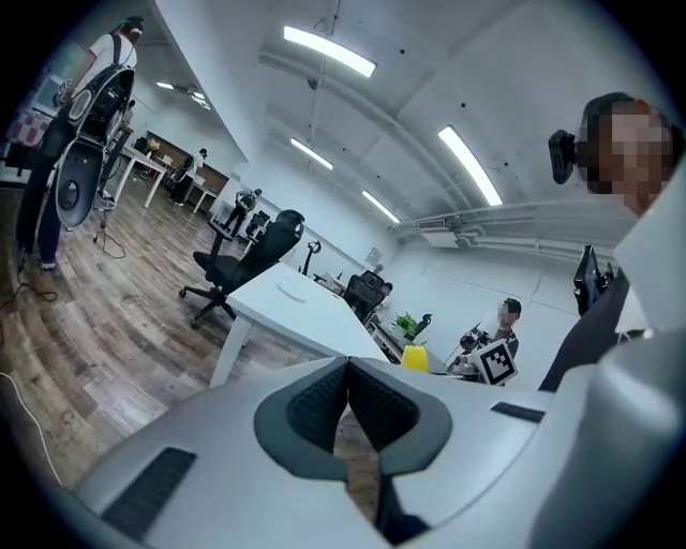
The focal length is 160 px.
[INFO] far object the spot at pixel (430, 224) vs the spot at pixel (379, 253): spot at pixel (379, 253)
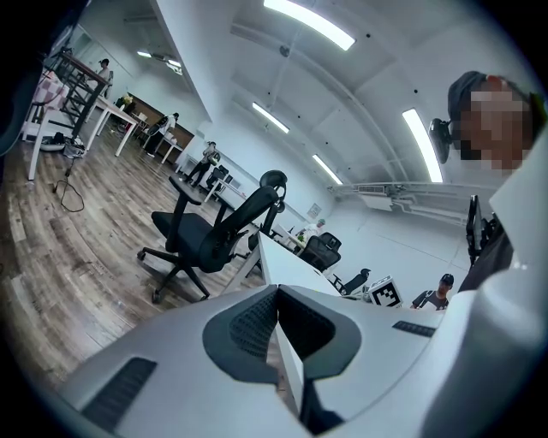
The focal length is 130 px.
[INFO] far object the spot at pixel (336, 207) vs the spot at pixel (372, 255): spot at pixel (336, 207)
